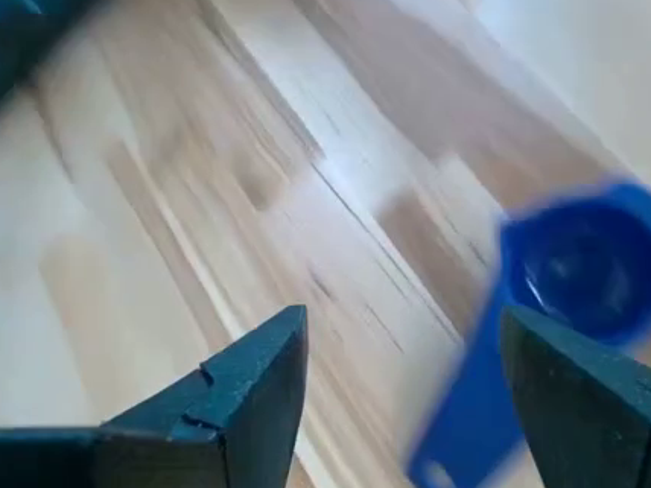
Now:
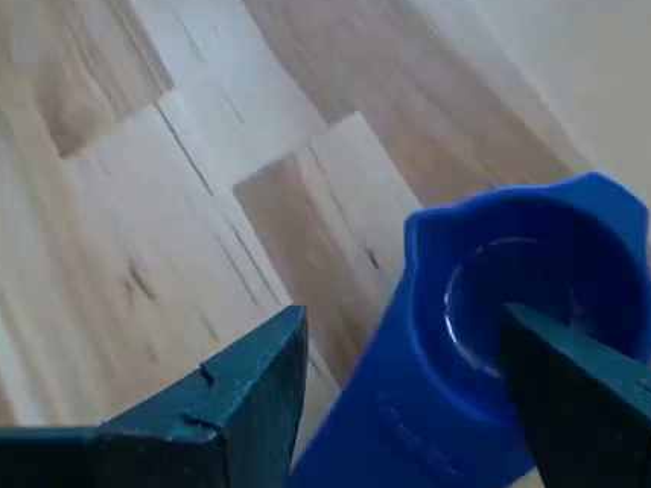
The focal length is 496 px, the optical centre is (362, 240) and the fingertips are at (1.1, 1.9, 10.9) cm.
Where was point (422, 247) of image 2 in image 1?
[511, 247]
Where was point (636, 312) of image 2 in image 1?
out of view
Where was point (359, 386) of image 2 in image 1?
[479, 352]
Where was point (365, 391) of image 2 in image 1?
[485, 355]
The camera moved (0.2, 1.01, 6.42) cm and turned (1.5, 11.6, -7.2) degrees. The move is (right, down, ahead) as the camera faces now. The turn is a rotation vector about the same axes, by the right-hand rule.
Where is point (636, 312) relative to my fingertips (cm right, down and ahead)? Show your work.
Same point in image 1: out of view, so can't triangulate
Depth by eye: about 10.4 cm
Right of the camera = (x - centre x) * depth / focal length = (636 - 362) * 10.4 / 496 = 5.7 cm
Down from the camera = (y - centre y) * depth / focal length = (312 - 240) * 10.4 / 496 = 1.5 cm
Offset = (right, down, depth) - fingertips = (5.7, 1.5, 10.4) - (1.1, 1.9, 10.9) = (4.6, -0.4, -0.5) cm
Between the fingers? maybe
